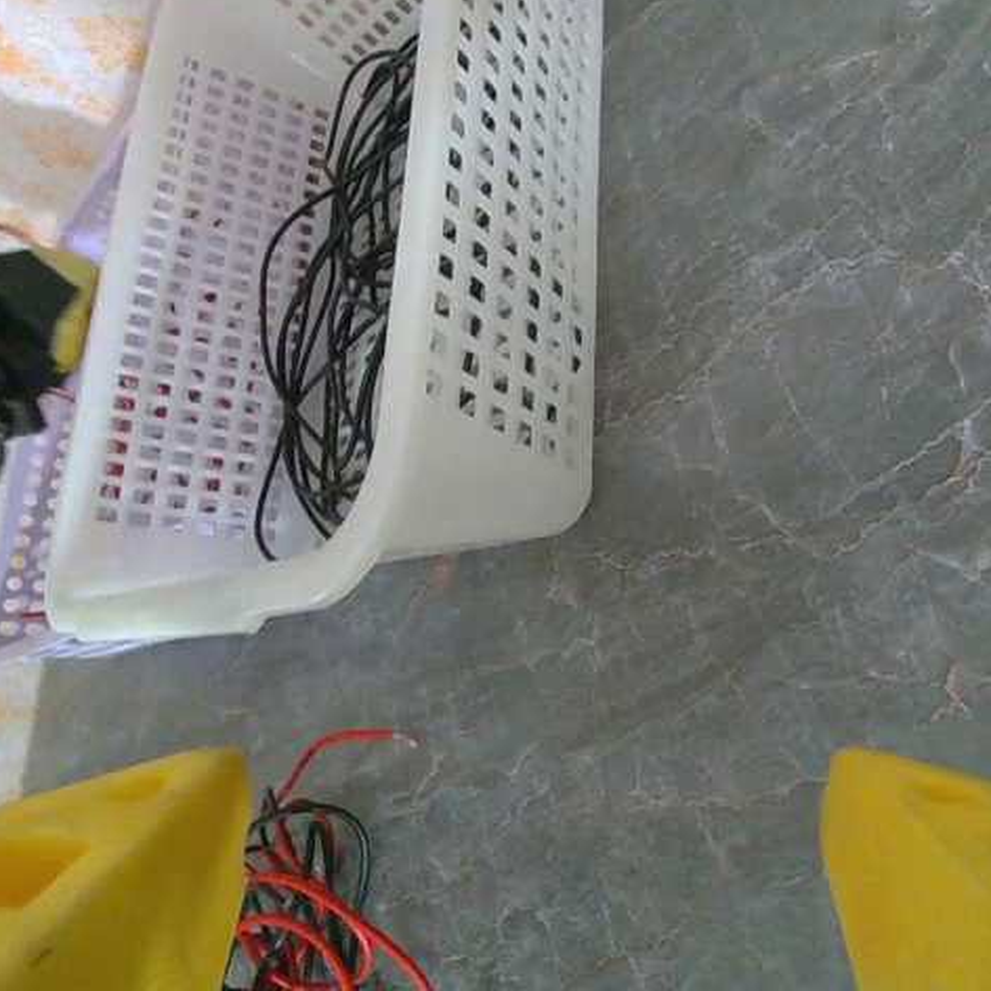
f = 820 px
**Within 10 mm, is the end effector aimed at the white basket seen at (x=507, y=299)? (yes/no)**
No.

